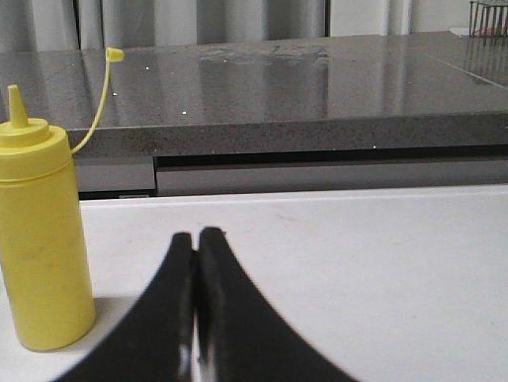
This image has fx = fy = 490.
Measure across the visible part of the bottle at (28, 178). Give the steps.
Actual size ≈ 20.2 cm
Edge pixels: (10, 85), (62, 345)
Size in the image = √((62 - 10)² + (345 - 85)²) = 265 px
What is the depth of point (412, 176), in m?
0.601
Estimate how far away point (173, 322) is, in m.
0.075
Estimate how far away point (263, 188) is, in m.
0.618
